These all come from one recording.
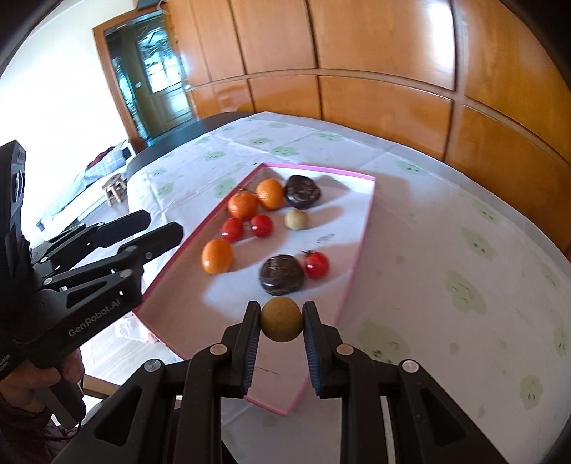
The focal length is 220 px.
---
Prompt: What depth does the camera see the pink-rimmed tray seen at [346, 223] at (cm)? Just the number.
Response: 26.7

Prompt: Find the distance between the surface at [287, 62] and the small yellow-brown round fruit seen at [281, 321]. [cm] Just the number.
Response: 73.9

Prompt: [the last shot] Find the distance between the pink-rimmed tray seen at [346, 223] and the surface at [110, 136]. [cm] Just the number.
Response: 295.6

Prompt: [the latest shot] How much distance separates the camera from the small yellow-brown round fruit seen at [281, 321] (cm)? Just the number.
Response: 10.9

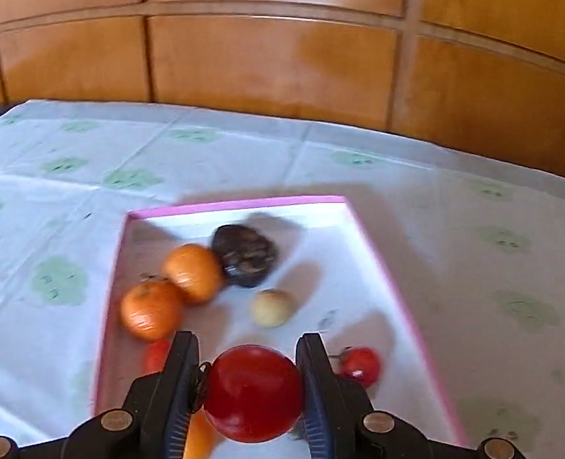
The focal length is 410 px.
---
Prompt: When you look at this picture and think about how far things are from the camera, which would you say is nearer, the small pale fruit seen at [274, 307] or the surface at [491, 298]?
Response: small pale fruit seen at [274, 307]

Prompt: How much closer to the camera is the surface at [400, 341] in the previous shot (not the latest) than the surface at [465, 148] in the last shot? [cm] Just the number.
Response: 37.9

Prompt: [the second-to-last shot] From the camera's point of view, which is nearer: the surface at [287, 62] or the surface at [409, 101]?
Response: surface at [409, 101]

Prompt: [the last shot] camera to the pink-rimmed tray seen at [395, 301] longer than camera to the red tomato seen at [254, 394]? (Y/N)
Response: Y

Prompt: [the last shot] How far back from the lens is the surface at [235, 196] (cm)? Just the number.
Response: 39.8

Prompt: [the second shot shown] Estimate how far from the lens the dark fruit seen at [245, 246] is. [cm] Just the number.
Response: 29.5

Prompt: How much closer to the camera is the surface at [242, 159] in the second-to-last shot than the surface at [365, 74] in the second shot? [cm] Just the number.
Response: 8.3

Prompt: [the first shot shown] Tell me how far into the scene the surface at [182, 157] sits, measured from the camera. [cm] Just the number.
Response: 55.1

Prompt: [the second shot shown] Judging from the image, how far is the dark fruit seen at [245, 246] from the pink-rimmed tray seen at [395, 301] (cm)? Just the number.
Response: 11.4

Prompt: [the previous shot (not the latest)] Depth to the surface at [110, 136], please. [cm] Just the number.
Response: 177.9

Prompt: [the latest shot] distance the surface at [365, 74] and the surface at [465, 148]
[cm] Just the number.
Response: 18.2

